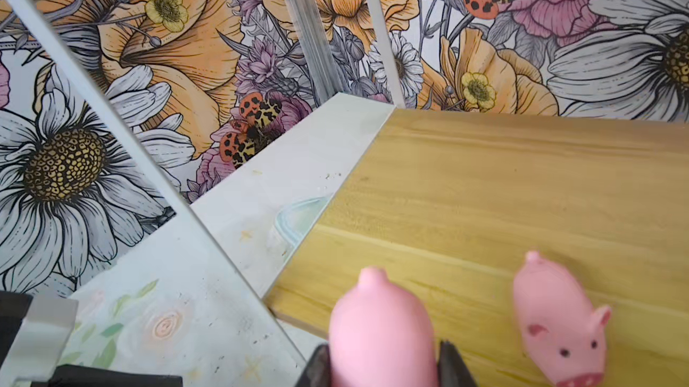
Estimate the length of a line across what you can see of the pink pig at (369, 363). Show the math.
Actual size ≈ 2.5 cm
Edge pixels: (331, 363), (435, 363)
Size in pixels = 435 - 331 = 104 px
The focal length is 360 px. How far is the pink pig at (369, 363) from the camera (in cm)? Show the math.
Depth = focal length · actual size / size in pixels = 360 · 2.5 / 104 = 8.7 cm
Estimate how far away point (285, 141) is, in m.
0.66
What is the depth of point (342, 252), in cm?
22.1
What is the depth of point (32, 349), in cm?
17.4
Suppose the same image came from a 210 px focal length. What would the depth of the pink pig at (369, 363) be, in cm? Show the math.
Depth = focal length · actual size / size in pixels = 210 · 2.5 / 104 = 5.0 cm
